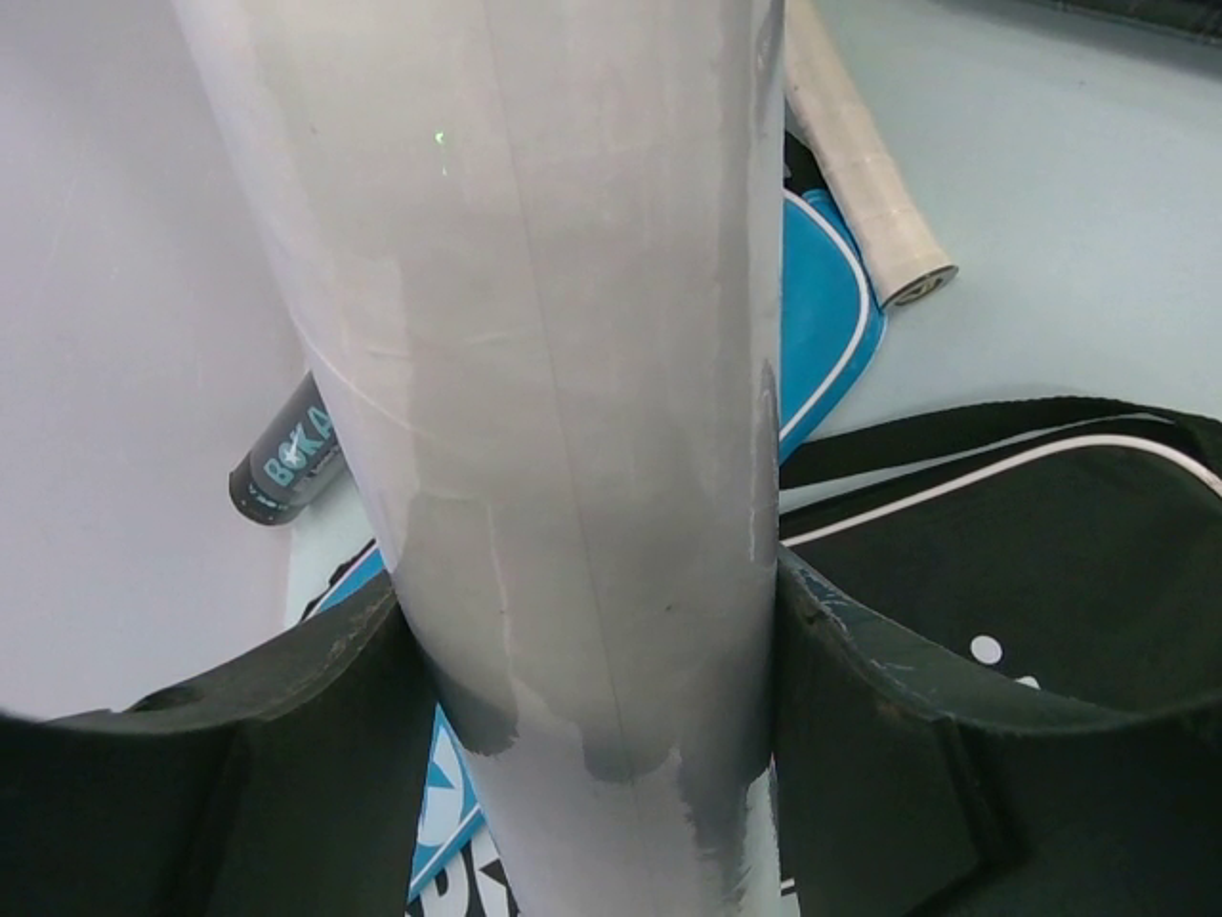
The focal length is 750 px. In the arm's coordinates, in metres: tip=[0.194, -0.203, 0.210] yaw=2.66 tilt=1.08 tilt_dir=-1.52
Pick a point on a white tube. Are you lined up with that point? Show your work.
White tube: at (516, 199)
Spot straight below the gripper: (940, 501)
Gap right in the image ~ 0.053 m, ignoring height (the point only appears left of the landing spot because of the viewpoint)
Gap up in the image ~ 0.043 m
Image right, in the arm's axes = (cos(yaw), sin(yaw)) = (cos(2.66), sin(2.66)) = (-0.886, 0.463)
Image up, in the arm's axes = (-sin(yaw), cos(yaw)) = (-0.463, -0.886)
Move = gap right * image right + gap up * image up = 0.053 * (-0.886, 0.463) + 0.043 * (-0.463, -0.886) = (-0.067, -0.014) m
Target = tip + move = (0.194, -0.203) + (-0.067, -0.014) = (0.127, -0.217) m
Length of the move = sqrt((-0.067)**2 + (-0.014)**2) = 0.068 m
Lined up (within 0.02 m)? 0.068 >= 0.02, so no
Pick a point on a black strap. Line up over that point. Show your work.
Black strap: at (940, 434)
Spot straight below the gripper: (940, 501)
Gap right in the image ~ -0.005 m
Gap up in the image ~ 0.025 m
Image right, in the arm's axes = (cos(yaw), sin(yaw)) = (cos(2.66), sin(2.66)) = (-0.886, 0.463)
Image up, in the arm's axes = (-sin(yaw), cos(yaw)) = (-0.463, -0.886)
Move = gap right * image right + gap up * image up = -0.005 * (-0.886, 0.463) + 0.025 * (-0.463, -0.886) = (-0.007, -0.024) m
Target = tip + move = (0.194, -0.203) + (-0.007, -0.024) = (0.187, -0.227) m
Length of the move = sqrt((-0.007)**2 + (-0.024)**2) = 0.025 m
Lined up before the move (within 0.02 m)? 0.025 >= 0.02, so no
